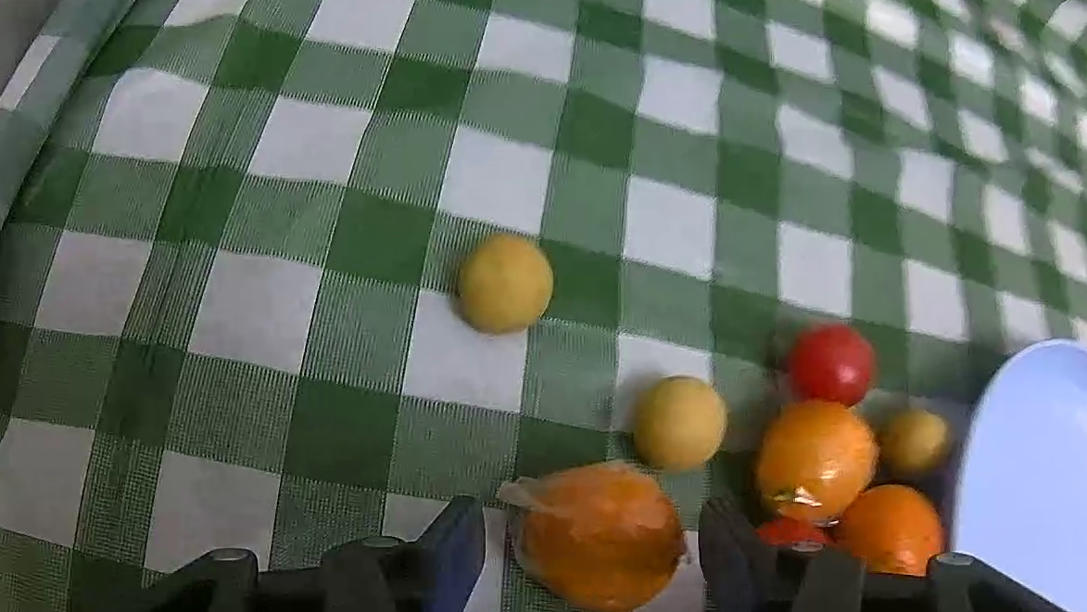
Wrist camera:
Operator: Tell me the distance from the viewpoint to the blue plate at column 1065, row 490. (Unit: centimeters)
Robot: About 25 cm from the camera.
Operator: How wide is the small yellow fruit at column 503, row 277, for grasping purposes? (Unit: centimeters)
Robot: 3 cm wide.
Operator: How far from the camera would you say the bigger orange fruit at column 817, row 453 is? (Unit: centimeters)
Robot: Looks like 19 cm.
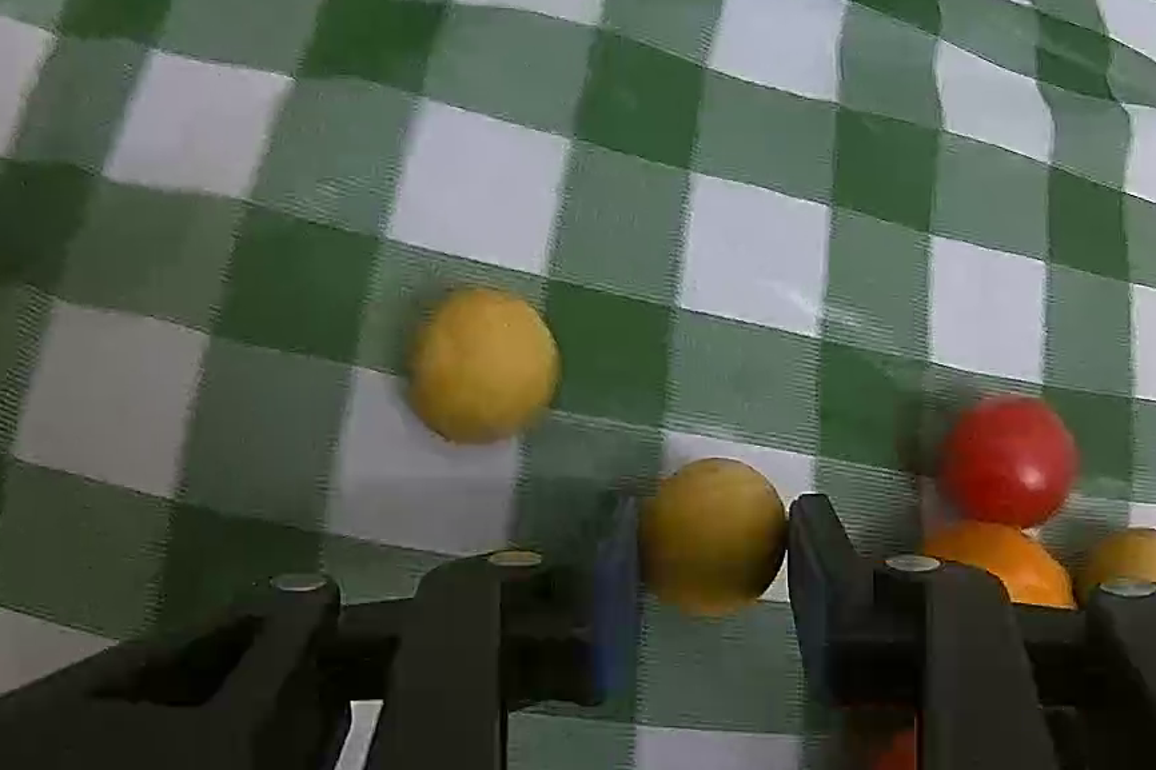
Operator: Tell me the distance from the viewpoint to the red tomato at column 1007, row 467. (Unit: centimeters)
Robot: About 20 cm from the camera.
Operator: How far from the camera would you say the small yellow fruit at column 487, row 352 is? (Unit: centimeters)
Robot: Looks like 17 cm.
